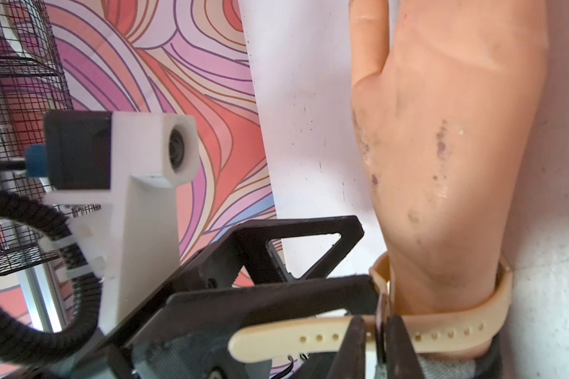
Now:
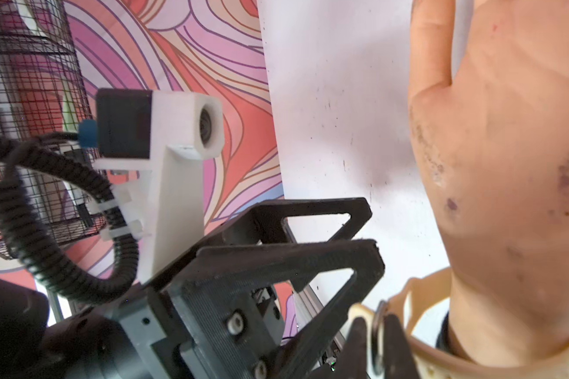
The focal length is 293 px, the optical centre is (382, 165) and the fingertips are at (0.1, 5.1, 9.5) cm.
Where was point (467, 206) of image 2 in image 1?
[383, 179]
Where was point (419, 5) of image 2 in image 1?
[352, 3]
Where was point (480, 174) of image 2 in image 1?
[392, 149]
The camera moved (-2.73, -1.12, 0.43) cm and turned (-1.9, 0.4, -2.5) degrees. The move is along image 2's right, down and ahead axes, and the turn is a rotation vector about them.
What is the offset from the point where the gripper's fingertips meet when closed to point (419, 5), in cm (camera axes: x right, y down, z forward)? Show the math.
Match in image 1: (352, 3)
Lens distortion: small
Without the rotation = (352, 3) rotated by (1.9, -0.4, 2.5) degrees = (357, -11)
Disparity in x = 357 - 419 = -62 px
Pixels from centre = 357 - 382 = -25 px
Depth = (focal length * move right - pixels from centre * move ahead) / disparity = (293 * (-2.73) - (-25) * 0.43) / (-62) = (-799.89 - (-10.75)) / (-62) = -789.14 / (-62) = 12.7 cm
Right of the camera: about 1.6 cm
Down from the camera: about -6.5 cm
From the fingertips = (right, down, depth) - fingertips = (1.6, -6.5, 12.7) - (0.1, 5.1, 9.5) = (1.5, -11.6, 3.2) cm
Between the fingers? no
